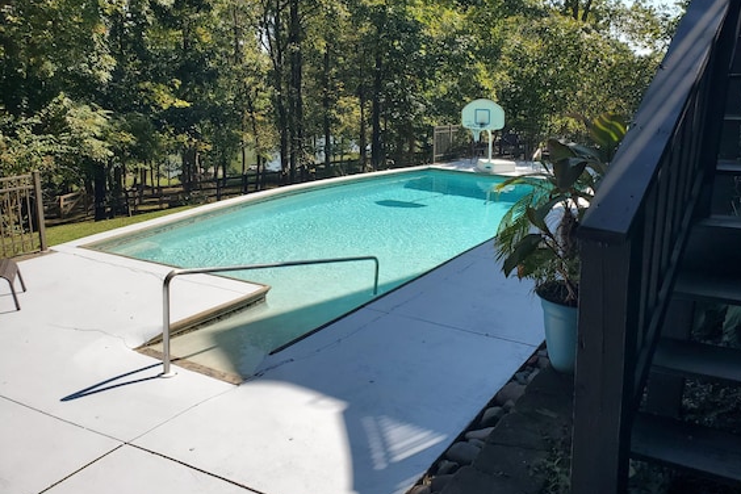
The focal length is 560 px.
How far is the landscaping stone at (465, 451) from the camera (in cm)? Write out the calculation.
Edges: (446, 453), (479, 453)
Actual size ≈ 16.8 cm
Apparent size = 479 - 446 = 33 px
Depth = focal length × actual size / apparent size = 560 × 16.8 / 33 = 285.1 cm
